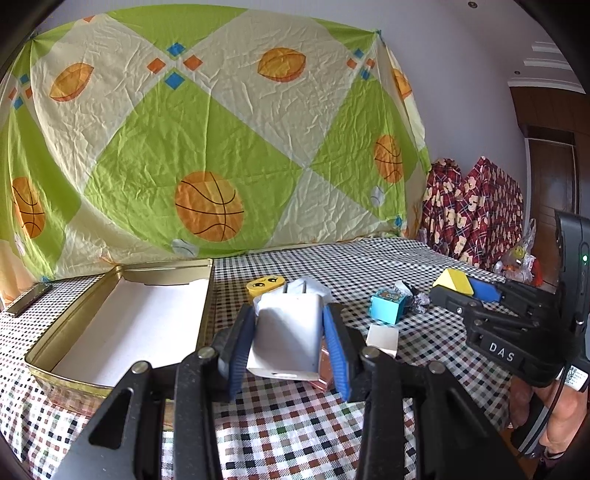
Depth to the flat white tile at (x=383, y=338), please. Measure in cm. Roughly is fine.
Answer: 19
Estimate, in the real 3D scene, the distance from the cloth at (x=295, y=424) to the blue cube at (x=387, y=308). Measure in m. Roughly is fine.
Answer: 0.19
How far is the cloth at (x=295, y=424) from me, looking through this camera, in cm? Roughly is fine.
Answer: 14
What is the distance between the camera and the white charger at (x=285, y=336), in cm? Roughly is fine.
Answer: 11
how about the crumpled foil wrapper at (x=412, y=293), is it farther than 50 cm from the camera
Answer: No.
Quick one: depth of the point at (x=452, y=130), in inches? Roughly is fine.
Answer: 30
